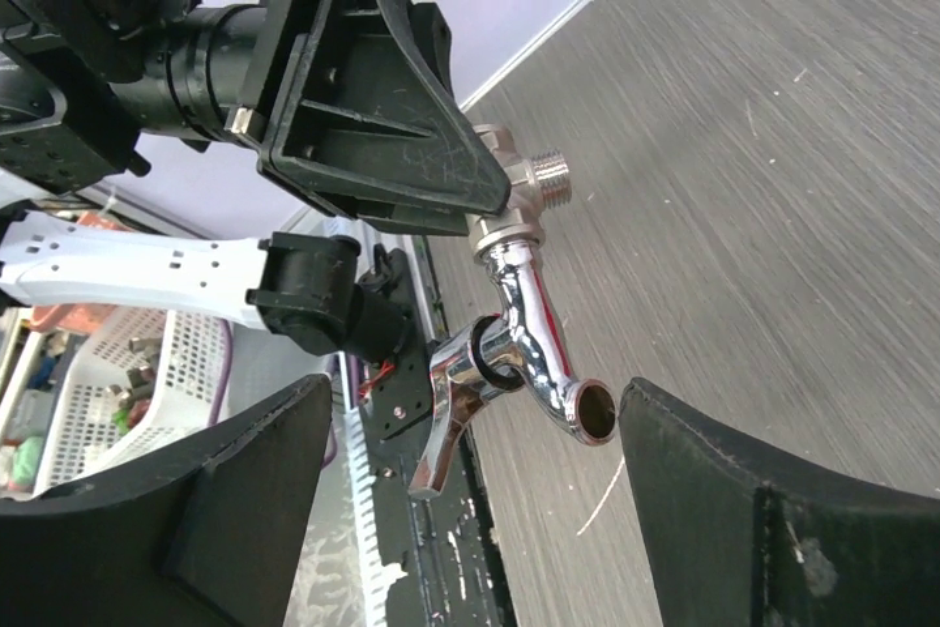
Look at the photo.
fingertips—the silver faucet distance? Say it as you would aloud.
three centimetres
